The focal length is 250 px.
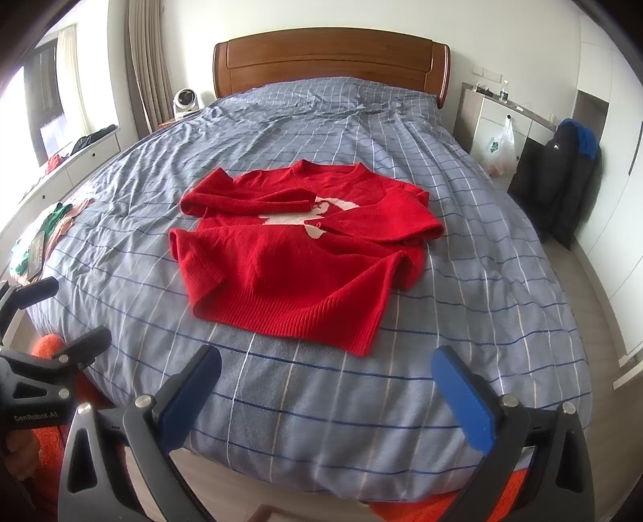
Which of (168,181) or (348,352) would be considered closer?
(348,352)

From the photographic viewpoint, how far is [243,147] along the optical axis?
0.626 meters

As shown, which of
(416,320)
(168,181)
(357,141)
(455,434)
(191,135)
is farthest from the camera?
(191,135)

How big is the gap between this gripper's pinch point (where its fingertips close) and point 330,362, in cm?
12.0

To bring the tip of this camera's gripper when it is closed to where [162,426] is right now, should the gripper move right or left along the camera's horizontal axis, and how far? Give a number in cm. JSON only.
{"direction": "left", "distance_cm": 5.2}

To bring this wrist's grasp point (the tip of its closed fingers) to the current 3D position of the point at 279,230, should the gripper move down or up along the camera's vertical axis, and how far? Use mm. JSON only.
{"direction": "up", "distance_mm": 92}

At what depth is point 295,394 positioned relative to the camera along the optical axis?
0.221m

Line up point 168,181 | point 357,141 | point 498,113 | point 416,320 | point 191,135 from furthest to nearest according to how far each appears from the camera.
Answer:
point 498,113 → point 191,135 → point 357,141 → point 168,181 → point 416,320

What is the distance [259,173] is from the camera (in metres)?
0.496

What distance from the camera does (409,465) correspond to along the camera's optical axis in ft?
0.604

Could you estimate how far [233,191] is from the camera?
0.429m

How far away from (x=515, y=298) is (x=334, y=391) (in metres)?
0.290

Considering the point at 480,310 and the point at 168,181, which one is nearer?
the point at 480,310

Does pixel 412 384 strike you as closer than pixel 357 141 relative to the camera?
Yes

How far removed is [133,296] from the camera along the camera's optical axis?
27.9cm

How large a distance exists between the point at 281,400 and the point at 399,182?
0.447 metres

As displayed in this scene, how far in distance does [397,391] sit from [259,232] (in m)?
0.237

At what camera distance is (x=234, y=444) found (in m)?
0.199

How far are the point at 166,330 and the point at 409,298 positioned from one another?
30.0 centimetres

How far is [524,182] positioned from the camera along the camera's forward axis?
54.15 inches

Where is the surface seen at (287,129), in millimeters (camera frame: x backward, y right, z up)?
(-770, -131, 526)

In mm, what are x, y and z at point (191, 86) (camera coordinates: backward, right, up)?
(-1541, -1237, 1776)

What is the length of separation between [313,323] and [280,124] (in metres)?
0.887

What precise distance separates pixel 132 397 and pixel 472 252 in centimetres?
54.1

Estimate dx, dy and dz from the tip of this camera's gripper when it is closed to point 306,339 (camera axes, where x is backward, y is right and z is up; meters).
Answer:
(-0.113, -0.019, -0.026)

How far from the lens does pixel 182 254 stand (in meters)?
0.288

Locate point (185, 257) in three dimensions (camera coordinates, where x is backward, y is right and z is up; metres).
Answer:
(-0.285, -0.180, 0.024)
